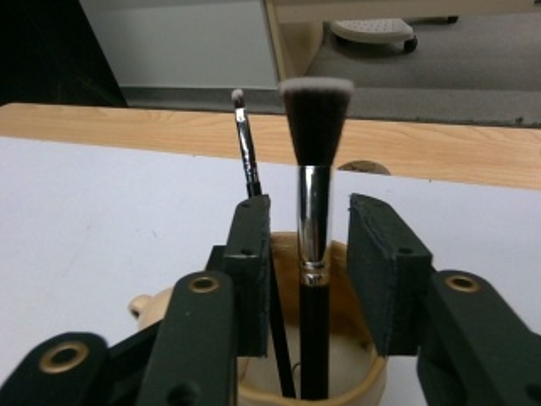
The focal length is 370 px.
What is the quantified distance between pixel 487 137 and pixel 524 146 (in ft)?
0.093

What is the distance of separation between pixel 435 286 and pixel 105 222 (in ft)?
0.926

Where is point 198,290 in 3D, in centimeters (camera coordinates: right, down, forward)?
(-1.4, 1.7, 7.0)

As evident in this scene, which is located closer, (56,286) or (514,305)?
(514,305)

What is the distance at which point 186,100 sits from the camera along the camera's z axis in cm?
161.4

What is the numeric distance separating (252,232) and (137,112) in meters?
0.422

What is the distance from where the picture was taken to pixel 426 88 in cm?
142.5

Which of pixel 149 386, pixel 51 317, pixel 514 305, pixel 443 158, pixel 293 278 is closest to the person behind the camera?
pixel 149 386

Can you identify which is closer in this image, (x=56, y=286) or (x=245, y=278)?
(x=245, y=278)

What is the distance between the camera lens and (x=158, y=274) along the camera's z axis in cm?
25.0

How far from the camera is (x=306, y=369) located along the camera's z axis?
4.25 inches

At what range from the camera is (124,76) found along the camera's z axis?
65.20 inches

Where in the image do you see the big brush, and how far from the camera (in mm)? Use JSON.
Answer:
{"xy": [313, 210], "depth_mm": 94}

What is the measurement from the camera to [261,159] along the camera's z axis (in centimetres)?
34.5

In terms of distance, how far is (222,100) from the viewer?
1564 mm

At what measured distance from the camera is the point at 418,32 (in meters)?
1.757

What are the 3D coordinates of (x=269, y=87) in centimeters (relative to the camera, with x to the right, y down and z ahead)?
(-0.3, -47.5, 150.7)

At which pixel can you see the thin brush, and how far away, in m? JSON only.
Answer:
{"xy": [247, 153], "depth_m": 0.147}

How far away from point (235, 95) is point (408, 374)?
15.4 cm
